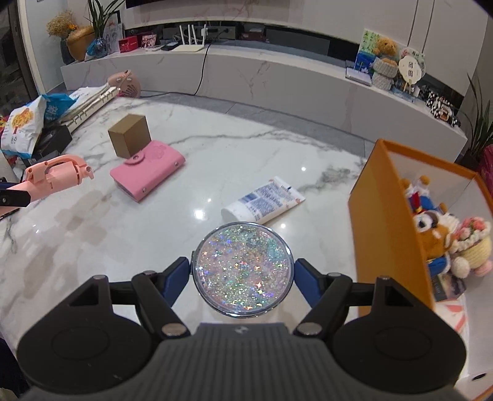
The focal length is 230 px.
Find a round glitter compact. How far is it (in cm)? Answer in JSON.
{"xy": [242, 271], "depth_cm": 13.1}
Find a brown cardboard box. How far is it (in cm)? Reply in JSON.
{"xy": [131, 136], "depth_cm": 32.9}
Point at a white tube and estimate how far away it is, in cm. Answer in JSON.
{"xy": [265, 200], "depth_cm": 28.4}
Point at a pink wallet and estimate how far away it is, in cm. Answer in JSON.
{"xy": [148, 173], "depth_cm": 31.0}
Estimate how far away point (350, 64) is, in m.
1.07
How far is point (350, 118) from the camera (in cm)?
107.0
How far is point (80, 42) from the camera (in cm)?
117.9
